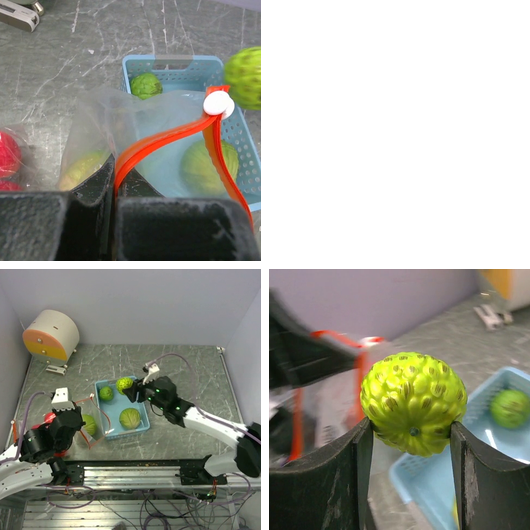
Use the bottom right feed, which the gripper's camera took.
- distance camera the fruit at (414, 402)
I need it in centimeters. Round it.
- 12 centimeters
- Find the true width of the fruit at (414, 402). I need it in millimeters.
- 64 millimeters
